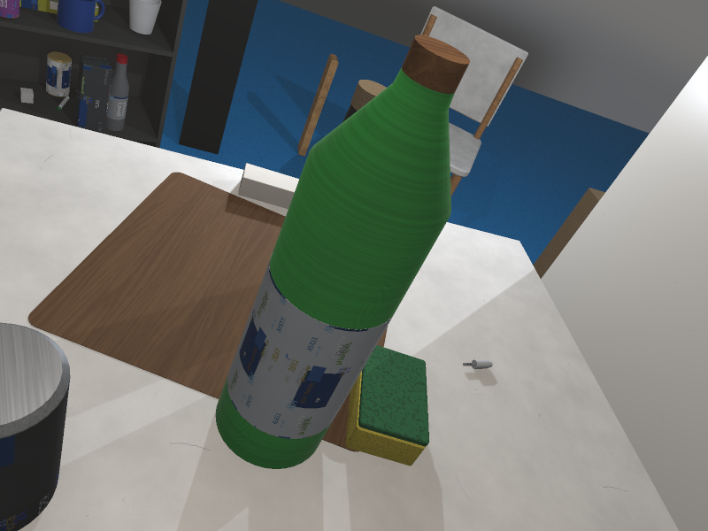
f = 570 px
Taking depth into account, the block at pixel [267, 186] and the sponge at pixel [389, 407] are 325 mm apart.
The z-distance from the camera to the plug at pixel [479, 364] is 596 mm.
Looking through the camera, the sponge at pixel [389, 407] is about 468 mm away.
